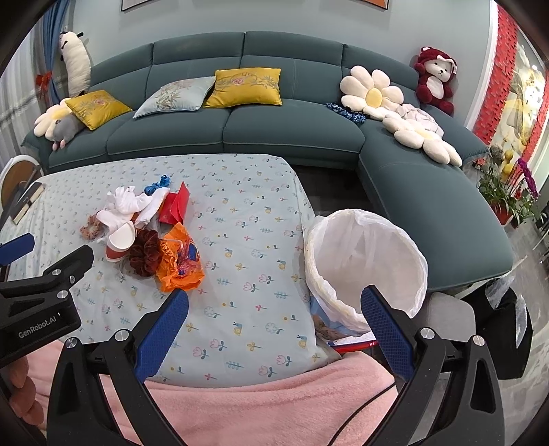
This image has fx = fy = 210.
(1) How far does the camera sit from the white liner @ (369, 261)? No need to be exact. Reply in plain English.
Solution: The distance from the camera to the white liner @ (369, 261) is 19 inches.
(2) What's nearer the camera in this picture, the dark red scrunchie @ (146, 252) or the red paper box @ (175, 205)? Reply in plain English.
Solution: Comparing the dark red scrunchie @ (146, 252) and the red paper box @ (175, 205), the smaller distance from the camera belongs to the dark red scrunchie.
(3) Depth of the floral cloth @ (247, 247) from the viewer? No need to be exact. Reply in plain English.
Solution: The camera depth at the floral cloth @ (247, 247) is 15 inches.
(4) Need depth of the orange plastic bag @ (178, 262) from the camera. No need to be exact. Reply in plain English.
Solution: The distance between the lens and the orange plastic bag @ (178, 262) is 13 inches.
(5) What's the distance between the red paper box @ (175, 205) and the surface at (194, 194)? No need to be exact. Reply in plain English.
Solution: The red paper box @ (175, 205) and the surface at (194, 194) are 4 inches apart.
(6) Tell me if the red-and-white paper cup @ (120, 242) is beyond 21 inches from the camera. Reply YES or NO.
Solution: NO
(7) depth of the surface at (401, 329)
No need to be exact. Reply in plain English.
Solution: The distance from the camera to the surface at (401, 329) comes out to 3 inches.
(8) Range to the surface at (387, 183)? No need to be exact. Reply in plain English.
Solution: In camera coordinates, the surface at (387, 183) has a depth of 29 inches.
